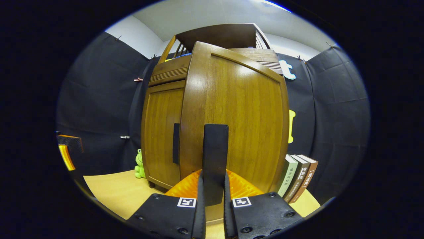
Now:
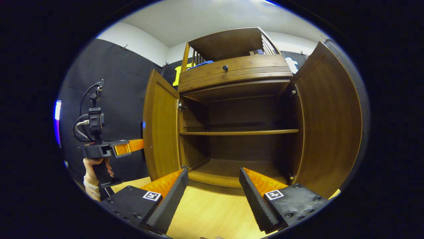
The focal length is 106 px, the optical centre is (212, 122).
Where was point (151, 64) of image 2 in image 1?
[139, 56]
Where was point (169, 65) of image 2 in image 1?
[156, 58]
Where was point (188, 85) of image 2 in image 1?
[159, 78]
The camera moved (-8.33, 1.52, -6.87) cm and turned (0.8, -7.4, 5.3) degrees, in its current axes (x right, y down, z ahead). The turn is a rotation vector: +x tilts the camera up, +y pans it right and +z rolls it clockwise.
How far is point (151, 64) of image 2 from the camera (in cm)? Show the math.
Match in image 1: (139, 56)
Lens distortion: too large to triangulate
Depth by eye ≈ 95.6 cm
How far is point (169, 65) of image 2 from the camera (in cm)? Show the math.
Match in image 1: (156, 58)
Lens distortion: too large to triangulate
Depth by eye ≈ 112.6 cm
